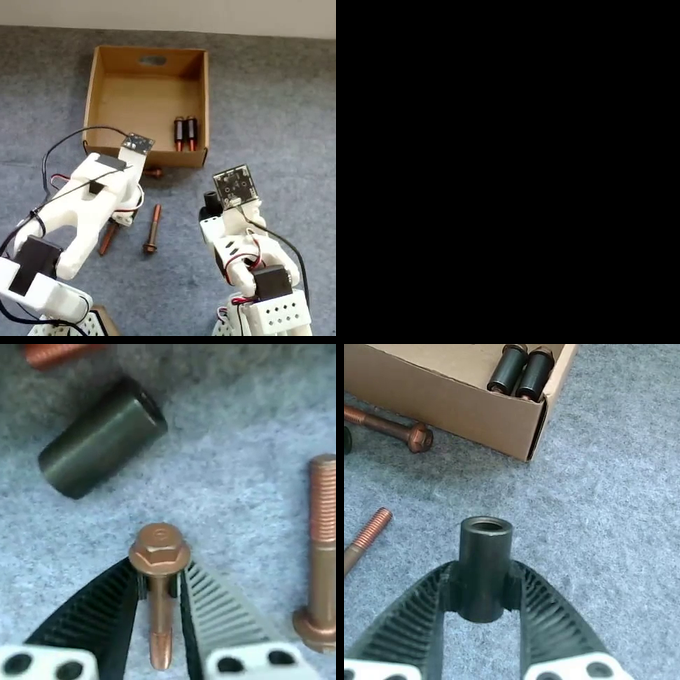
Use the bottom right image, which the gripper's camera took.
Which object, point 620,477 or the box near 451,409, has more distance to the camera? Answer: Point 620,477 is further.
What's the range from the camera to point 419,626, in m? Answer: Estimated at 0.090 m.
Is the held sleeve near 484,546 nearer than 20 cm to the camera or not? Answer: Yes.
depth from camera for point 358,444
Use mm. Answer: Close to 225 mm.
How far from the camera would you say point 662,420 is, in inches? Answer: Depth: 9.7 in.
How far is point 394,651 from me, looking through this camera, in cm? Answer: Estimated at 8.1 cm.
